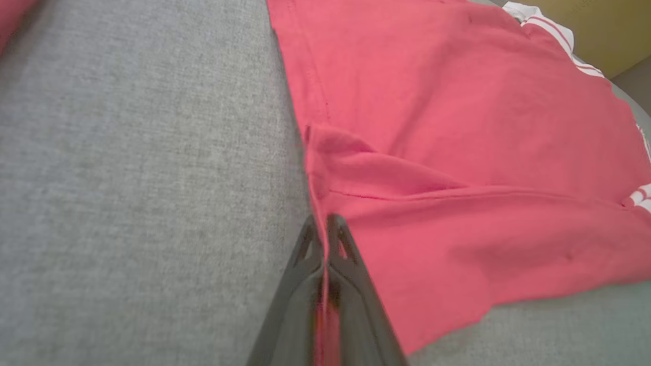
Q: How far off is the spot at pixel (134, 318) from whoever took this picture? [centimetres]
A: 8.3 cm or so.
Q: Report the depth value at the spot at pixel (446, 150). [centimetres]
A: 15.9 cm or so.
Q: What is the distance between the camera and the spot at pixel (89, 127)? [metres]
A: Its depth is about 0.097 m.
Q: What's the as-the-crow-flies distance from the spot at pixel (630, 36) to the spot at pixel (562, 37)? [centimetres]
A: Looks like 45.5 cm.
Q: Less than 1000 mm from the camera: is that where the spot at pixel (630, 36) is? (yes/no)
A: yes
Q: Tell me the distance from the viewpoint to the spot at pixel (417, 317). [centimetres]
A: Around 11.2 cm.
